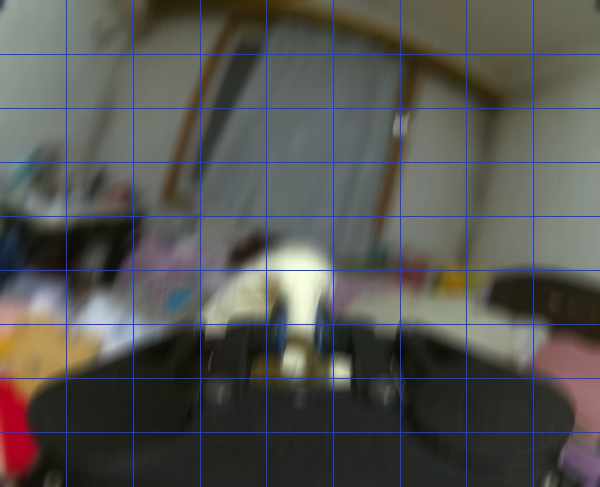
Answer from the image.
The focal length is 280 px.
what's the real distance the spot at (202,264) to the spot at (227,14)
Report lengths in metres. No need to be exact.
1.9 metres
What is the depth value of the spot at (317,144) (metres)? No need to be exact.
1.7 metres
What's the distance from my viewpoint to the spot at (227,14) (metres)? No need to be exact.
1.6 metres
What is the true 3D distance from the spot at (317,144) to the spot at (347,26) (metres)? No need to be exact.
1.0 metres
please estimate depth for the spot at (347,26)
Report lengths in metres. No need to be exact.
1.6 metres
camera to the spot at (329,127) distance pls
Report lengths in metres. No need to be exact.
1.7 metres
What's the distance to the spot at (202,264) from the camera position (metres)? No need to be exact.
1.4 metres
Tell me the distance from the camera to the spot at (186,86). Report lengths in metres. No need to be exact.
1.7 metres
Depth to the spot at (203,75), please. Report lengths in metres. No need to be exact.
1.6 metres
